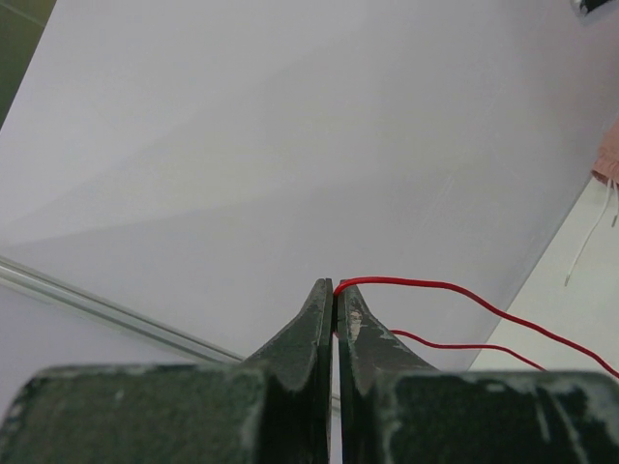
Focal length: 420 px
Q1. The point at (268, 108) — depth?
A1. It's roughly 711 millimetres from the lens.

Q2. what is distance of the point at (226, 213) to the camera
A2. 744 millimetres.

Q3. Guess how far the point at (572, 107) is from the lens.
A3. Somewhere near 739 millimetres.

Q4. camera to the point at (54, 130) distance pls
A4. 700 millimetres from the camera.

